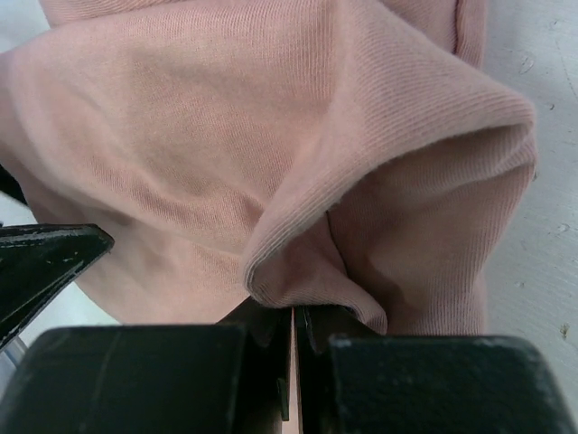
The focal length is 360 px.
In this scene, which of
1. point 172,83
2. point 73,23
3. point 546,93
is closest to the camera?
point 546,93

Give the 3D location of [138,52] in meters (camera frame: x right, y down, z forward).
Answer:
(-0.053, -0.057, 0.117)

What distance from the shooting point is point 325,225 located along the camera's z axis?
0.11m

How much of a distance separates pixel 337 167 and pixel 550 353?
0.10 meters

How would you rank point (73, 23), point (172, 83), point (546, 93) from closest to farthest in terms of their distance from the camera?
point (546, 93)
point (172, 83)
point (73, 23)

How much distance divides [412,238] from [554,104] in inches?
1.99

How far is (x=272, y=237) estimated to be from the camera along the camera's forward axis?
0.08 m

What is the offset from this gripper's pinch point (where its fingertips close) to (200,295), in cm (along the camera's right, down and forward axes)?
(-4.3, 1.6, 1.4)

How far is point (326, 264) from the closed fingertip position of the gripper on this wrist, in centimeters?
4.4

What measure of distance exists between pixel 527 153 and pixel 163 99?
11.0 cm

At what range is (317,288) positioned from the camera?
0.09m

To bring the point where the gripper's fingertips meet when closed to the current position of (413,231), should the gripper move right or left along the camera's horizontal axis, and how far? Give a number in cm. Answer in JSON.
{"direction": "right", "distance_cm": 3.6}

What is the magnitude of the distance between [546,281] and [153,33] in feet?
0.47

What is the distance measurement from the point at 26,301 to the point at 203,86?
0.379 feet

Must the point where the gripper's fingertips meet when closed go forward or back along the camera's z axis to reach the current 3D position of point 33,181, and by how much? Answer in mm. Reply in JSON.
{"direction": "forward", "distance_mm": 33}

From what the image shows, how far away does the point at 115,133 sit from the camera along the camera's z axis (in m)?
0.14

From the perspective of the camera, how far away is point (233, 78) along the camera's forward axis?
0.11 metres

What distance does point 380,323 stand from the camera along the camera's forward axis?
106 mm

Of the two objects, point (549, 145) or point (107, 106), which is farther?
point (107, 106)

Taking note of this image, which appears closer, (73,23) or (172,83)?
(172,83)

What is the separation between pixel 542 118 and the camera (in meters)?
0.10

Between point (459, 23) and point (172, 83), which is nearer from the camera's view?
point (459, 23)

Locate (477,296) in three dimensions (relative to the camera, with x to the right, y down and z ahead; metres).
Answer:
(0.052, 0.021, 0.101)

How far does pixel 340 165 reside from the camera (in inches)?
3.04

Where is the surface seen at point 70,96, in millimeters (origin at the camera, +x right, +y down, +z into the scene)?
(-92, -51, 143)

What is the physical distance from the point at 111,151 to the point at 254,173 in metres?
0.07

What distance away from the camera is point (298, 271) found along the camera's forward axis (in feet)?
0.32
